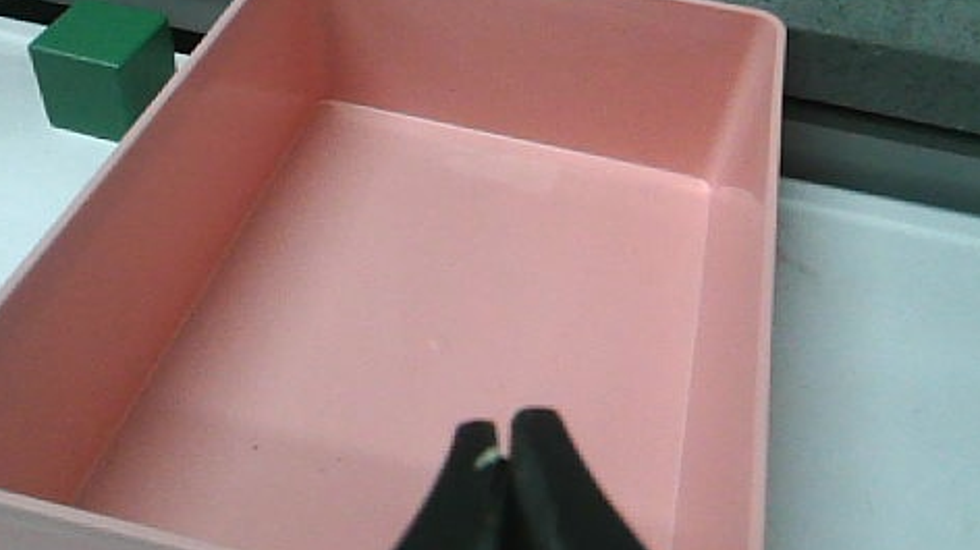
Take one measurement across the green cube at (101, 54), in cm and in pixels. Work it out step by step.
Physical span ≈ 6.7 cm
Edge pixels: (86, 134), (111, 6)
Span in the image = √((111 - 86)² + (134 - 6)²) = 130 px
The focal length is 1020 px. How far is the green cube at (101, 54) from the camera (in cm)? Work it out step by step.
Depth = focal length · physical span / span in the image = 1020 · 6.7 / 130 = 52.6 cm
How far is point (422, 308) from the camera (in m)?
0.457
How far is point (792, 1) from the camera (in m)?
0.507
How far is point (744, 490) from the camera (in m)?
0.306
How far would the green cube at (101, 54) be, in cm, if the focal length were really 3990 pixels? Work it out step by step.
Depth = focal length · physical span / span in the image = 3990 · 6.7 / 130 = 205.6 cm
